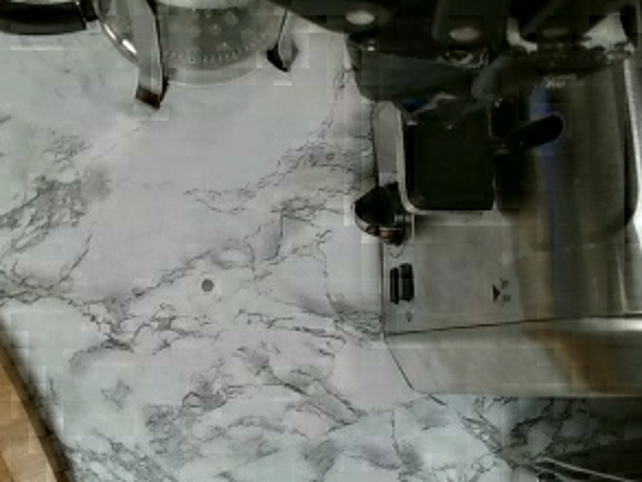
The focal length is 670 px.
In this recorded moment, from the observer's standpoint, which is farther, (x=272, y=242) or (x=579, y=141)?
(x=272, y=242)

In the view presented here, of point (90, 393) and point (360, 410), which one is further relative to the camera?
point (360, 410)

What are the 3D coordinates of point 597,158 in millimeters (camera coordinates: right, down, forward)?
(73, -22, 180)

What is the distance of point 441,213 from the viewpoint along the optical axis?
0.654ft

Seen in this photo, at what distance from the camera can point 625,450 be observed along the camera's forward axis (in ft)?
0.994

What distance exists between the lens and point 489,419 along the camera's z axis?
348 millimetres

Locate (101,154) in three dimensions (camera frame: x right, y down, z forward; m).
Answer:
(-0.108, -0.043, 0.333)

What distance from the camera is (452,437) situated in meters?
0.343

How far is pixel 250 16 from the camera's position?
28.9 centimetres

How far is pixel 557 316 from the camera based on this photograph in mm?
186

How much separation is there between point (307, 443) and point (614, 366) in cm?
18.2

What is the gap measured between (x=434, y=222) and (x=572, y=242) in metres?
0.076

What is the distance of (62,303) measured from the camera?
0.318 meters

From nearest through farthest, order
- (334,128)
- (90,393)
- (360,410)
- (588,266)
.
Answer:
(588,266) → (90,393) → (360,410) → (334,128)

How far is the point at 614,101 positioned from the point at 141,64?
21.3cm

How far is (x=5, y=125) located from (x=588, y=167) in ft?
0.884

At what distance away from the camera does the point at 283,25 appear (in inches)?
12.97

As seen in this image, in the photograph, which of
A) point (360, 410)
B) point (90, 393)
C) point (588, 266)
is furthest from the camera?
point (360, 410)

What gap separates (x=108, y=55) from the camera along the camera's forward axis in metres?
0.341

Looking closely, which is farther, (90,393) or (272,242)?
(272,242)

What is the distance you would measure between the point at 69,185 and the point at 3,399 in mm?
104

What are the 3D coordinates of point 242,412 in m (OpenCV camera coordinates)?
(-0.038, 0.083, 0.326)

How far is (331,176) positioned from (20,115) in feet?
0.514
